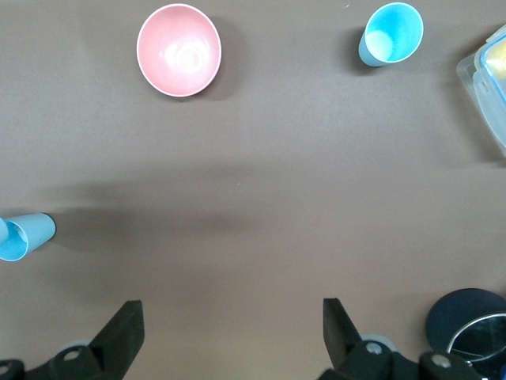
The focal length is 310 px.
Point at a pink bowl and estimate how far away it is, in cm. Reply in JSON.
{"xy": [178, 41], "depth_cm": 50.1}
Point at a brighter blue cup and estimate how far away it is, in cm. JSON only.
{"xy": [392, 35], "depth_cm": 47.1}
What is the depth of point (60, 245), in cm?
61.3
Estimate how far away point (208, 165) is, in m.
0.55
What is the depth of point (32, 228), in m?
0.54
